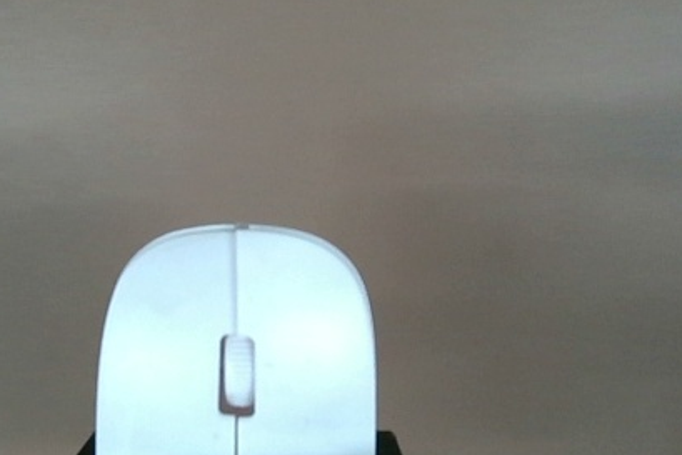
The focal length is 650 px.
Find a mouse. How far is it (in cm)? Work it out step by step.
Position in the image: (237, 394)
Edge pixels: (97, 427), (376, 427)
Size in pixels = 376 - 97 = 279 px
True size: about 5.6 cm
Depth = focal length * true size / size in pixels = 650 * 5.6 / 279 = 13.0 cm
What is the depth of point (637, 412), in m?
0.298
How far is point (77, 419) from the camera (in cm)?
31.2
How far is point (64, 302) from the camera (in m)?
0.302
